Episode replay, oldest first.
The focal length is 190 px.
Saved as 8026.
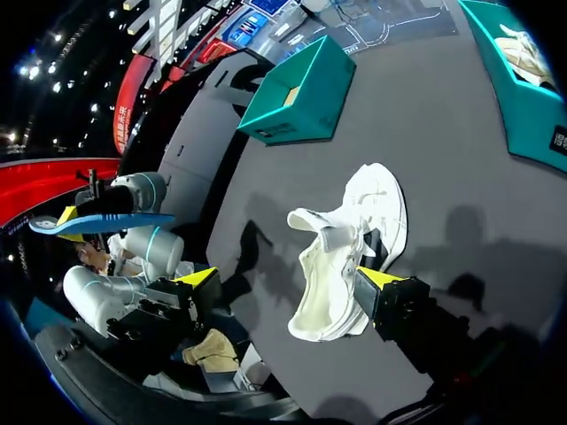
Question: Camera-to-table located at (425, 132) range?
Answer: The table located at (425, 132) sits about 25.3 centimetres away.

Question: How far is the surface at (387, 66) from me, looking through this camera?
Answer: 34.9 centimetres or so.

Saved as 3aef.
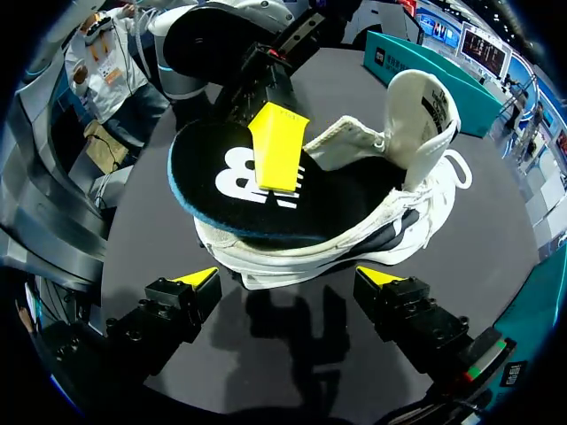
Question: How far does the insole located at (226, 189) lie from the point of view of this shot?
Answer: The depth is 7.3 centimetres.

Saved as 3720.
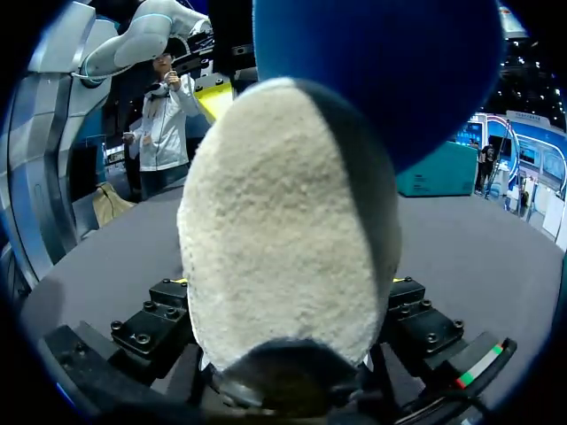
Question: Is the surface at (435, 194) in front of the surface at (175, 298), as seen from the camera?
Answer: No

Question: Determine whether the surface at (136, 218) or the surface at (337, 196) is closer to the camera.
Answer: The surface at (337, 196) sits closer.

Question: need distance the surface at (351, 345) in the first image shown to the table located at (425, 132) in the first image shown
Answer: approx 39.7 centimetres

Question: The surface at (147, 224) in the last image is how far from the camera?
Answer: Estimated at 24.8 centimetres.

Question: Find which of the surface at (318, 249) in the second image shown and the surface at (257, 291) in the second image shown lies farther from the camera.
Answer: The surface at (257, 291) in the second image shown lies farther out.

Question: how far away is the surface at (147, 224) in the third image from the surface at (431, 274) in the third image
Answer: About 39.0 centimetres.

